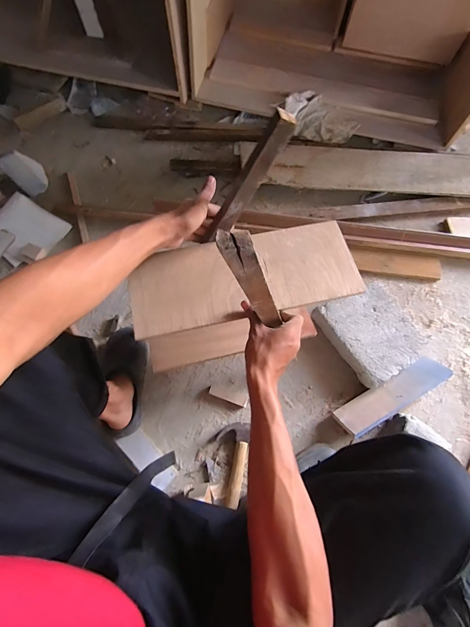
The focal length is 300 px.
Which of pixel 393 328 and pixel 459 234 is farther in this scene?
pixel 459 234

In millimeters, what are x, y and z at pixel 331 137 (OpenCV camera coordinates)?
(352, -642, 1115)

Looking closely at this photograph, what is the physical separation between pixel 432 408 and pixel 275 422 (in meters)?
0.64

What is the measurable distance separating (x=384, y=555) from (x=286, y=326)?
0.29 meters

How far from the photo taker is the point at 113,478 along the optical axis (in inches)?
17.08

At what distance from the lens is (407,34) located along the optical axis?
108.1 cm

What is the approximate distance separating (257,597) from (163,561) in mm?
134

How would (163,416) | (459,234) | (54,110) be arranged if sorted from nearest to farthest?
(163,416), (459,234), (54,110)

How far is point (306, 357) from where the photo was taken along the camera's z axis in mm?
851

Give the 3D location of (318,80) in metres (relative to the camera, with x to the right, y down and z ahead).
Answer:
(0.308, -0.863, 1.132)

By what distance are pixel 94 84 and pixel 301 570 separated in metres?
1.56

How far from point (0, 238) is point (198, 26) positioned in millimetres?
927

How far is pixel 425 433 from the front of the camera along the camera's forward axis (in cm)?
70.6

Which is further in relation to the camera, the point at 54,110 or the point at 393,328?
the point at 54,110

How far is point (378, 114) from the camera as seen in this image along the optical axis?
44.41 inches

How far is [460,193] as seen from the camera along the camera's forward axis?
1005mm

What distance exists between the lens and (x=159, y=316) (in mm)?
494

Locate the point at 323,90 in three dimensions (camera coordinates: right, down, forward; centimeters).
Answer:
(32.4, -81.6, 111.6)

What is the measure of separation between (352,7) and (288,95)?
356 mm

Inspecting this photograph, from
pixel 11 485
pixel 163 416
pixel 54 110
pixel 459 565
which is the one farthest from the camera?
pixel 54 110

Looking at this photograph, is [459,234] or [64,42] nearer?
[459,234]

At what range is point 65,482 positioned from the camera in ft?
1.29

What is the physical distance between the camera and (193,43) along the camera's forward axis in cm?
99.8
